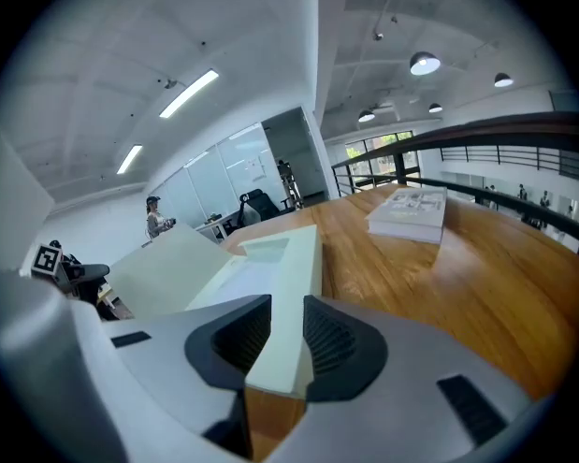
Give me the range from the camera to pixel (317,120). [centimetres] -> 268.3 centimetres
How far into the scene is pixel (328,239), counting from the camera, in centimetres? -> 38.0 centimetres
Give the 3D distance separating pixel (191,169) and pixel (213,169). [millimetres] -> 734 millimetres
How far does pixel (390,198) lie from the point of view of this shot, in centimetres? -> 36.2 centimetres
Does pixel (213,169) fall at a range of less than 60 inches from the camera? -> no
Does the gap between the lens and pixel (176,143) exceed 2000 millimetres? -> yes
